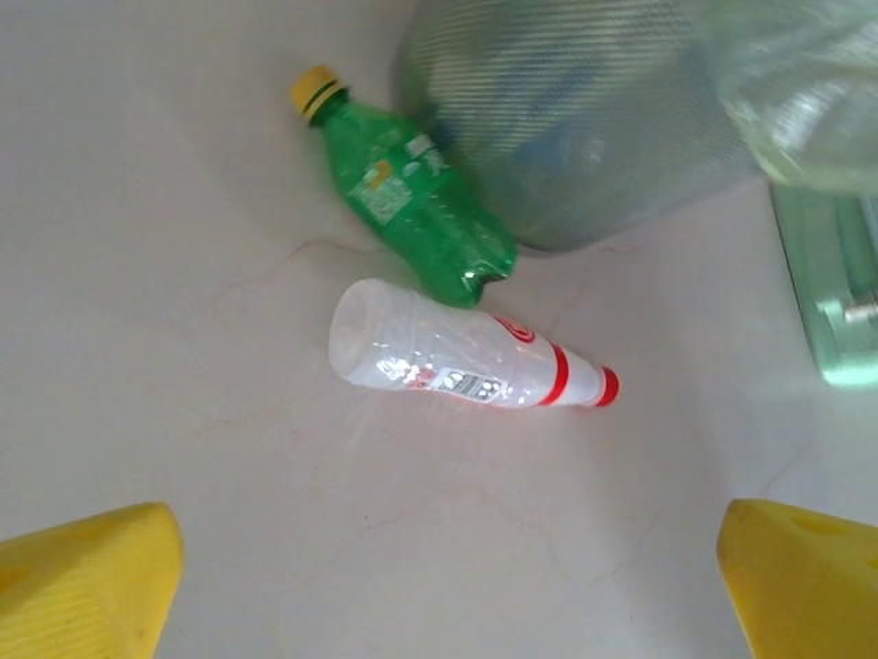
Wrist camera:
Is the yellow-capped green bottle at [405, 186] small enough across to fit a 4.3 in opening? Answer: yes
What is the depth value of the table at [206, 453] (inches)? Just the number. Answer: 10.4
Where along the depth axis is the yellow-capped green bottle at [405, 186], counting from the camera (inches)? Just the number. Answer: 11.6
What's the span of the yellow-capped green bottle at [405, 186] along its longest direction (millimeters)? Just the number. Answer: 158
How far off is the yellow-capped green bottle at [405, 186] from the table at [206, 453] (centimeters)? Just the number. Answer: 17.2
